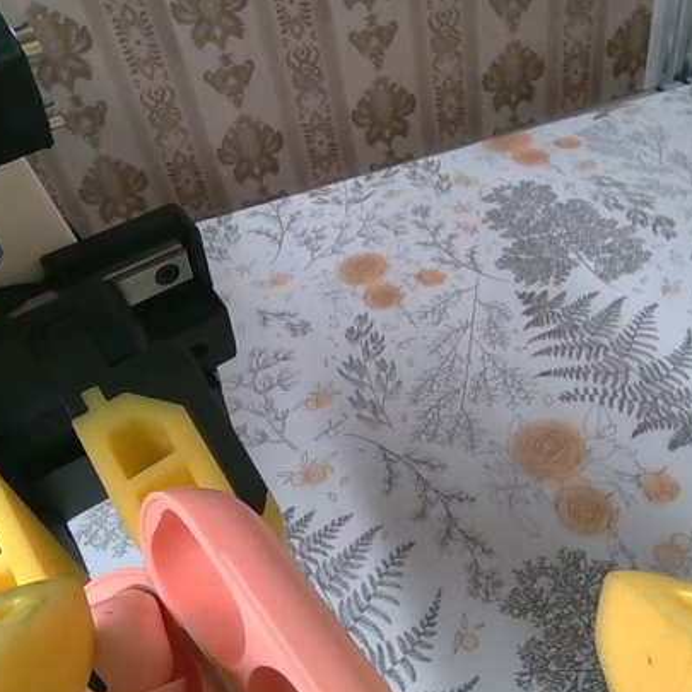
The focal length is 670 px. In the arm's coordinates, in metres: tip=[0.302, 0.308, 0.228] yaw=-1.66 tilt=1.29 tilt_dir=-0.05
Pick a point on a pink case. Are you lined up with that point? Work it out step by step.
Pink case: at (222, 576)
Where the gripper would land if lowered vertically: (344, 607)
Offset right in the image ≈ -0.016 m
Offset up in the image ≈ 0.003 m
Image right, in the arm's axes = (cos(yaw), sin(yaw)) = (cos(-1.66), sin(-1.66)) = (-0.089, -0.996)
Image up, in the arm's axes = (-sin(yaw), cos(yaw)) = (0.996, -0.089)
Move = offset right × image right + offset up × image up = -0.016 × (-0.089, -0.996) + 0.003 × (0.996, -0.089) = (0.004, 0.016) m
New position = tip + move = (0.302, 0.308) + (0.004, 0.016) = (0.306, 0.324) m
Distance to move = √(0.004² + 0.016²) = 0.016 m
Lined up (within 0.02 m)? 0.016 < 0.02, so yes
